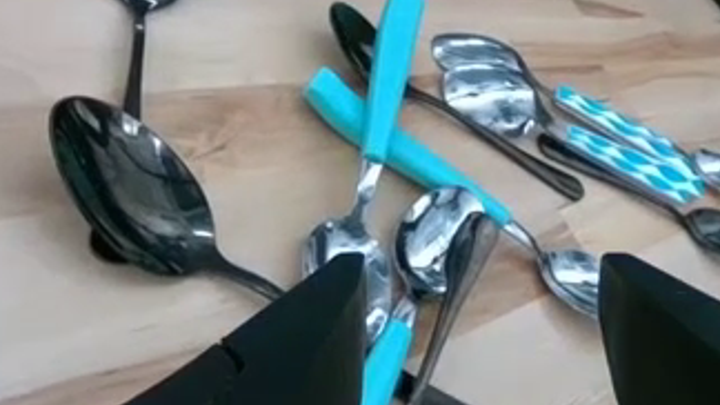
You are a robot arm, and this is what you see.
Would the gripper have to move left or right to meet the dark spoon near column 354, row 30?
left
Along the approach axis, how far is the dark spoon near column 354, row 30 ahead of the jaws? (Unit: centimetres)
24 cm
